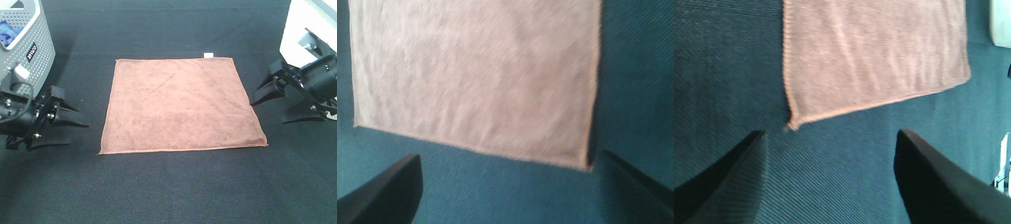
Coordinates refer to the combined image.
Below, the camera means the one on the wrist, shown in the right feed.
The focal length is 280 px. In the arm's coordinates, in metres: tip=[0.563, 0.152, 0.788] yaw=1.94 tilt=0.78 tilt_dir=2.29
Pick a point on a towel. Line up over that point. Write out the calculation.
Towel: pixel (872, 33)
Spot straight below the gripper: (754, 117)
Gap right in the image ~ 0.125 m
Gap up in the image ~ 0.056 m
Image right, in the arm's axes = (cos(yaw), sin(yaw)) = (cos(1.94), sin(1.94)) = (-0.361, 0.933)
Image up, in the arm's axes = (-sin(yaw), cos(yaw)) = (-0.933, -0.361)
Move = gap right * image right + gap up * image up = 0.125 * (-0.361, 0.933) + 0.056 * (-0.933, -0.361) = (-0.097, 0.096) m
Goal = tip + move = (0.563, 0.152) + (-0.097, 0.096) = (0.466, 0.248) m
Length of the move = sqrt((-0.097)**2 + 0.096**2) = 0.136 m
Lined up to begin with (within 0.02 m)? 0.136 >= 0.02, so no
